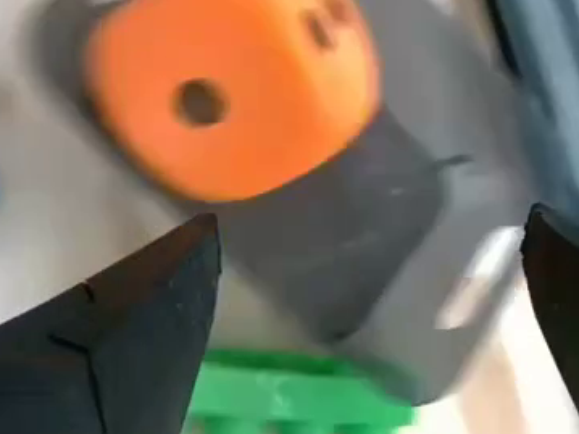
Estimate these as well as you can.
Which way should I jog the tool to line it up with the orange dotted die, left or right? Left.
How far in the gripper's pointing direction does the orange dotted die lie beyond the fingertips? Approximately 71 mm.
